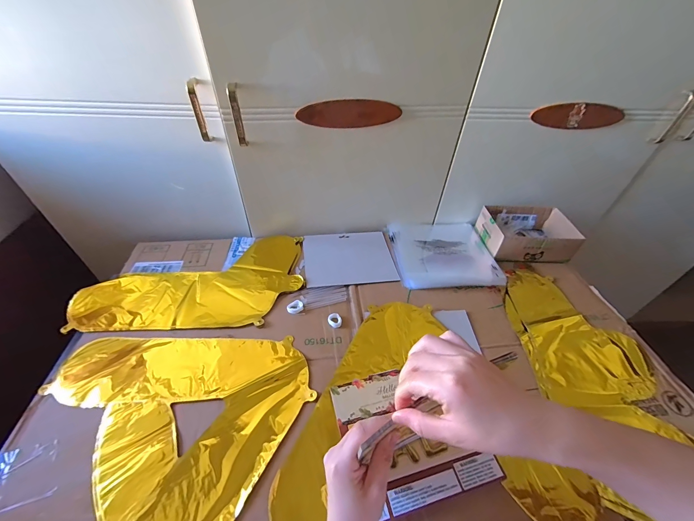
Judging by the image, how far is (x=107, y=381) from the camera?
45.1cm

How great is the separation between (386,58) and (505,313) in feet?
1.785

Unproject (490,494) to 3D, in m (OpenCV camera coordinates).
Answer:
(0.183, 0.298, 0.374)

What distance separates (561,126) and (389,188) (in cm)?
38.7

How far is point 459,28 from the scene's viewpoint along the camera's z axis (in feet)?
1.619

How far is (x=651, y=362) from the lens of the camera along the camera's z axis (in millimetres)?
526

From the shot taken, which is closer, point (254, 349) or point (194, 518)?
point (194, 518)

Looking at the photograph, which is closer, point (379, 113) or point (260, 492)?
point (260, 492)

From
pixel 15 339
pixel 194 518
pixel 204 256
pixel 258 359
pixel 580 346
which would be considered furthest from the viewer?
pixel 15 339

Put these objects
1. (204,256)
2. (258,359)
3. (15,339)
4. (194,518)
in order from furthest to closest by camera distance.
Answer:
(15,339)
(204,256)
(258,359)
(194,518)

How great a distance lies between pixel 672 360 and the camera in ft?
6.148

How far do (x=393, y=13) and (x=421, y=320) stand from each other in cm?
55.7

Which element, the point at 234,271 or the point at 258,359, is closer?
the point at 258,359

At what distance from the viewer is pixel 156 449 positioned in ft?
1.275

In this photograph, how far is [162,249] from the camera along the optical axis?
673 mm

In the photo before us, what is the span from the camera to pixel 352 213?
746 mm

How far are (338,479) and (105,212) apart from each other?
2.781 ft

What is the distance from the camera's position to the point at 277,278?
0.604 metres

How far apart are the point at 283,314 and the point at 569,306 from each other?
585 mm

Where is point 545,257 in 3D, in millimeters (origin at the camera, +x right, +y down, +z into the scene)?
(468, -8, 690)

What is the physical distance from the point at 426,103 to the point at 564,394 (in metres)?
0.562

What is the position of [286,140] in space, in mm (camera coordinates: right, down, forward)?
(-126, -250, 612)

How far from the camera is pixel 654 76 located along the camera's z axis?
63.9 centimetres
